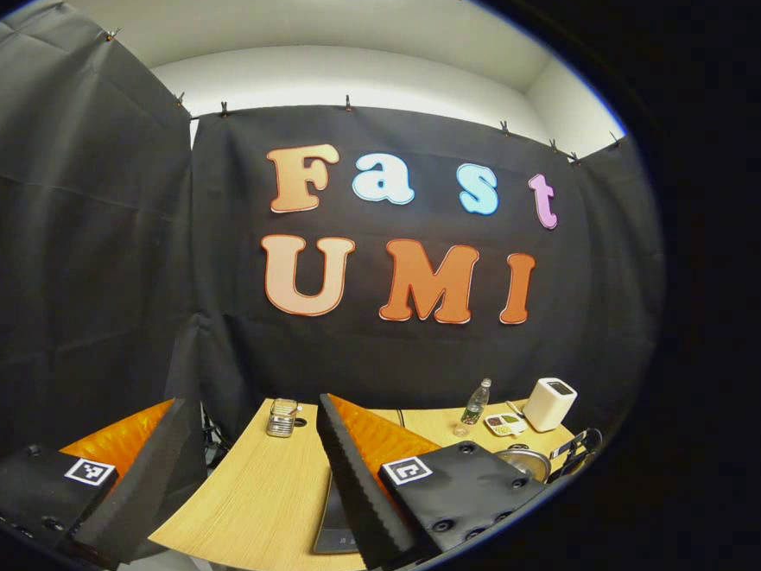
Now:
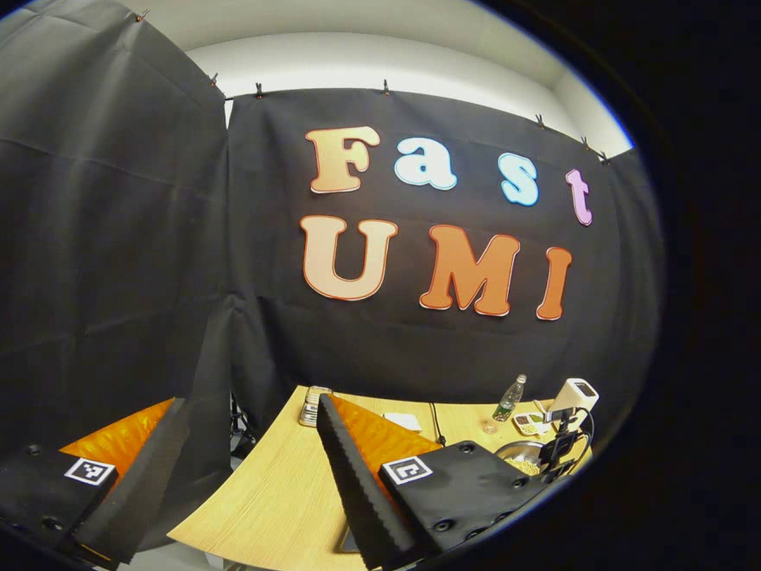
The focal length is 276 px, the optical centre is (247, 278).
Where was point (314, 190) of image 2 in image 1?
[274, 210]
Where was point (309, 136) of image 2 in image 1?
[270, 155]
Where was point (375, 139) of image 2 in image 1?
[334, 157]
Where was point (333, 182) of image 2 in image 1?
[293, 201]
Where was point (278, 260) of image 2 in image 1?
[241, 279]
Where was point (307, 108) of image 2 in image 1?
[269, 127]
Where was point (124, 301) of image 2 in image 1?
[92, 322]
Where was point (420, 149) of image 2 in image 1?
[378, 165]
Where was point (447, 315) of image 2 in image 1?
[407, 325]
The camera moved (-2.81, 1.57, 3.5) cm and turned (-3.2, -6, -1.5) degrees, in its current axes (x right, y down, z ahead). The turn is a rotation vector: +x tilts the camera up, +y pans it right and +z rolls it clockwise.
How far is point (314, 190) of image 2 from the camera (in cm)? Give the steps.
Match in image 1: (274, 210)
Lens distortion: too large to triangulate
Estimated depth ≈ 88.7 cm
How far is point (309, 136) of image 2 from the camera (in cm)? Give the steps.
Match in image 1: (270, 155)
Lens distortion: too large to triangulate
Estimated depth ≈ 87.5 cm
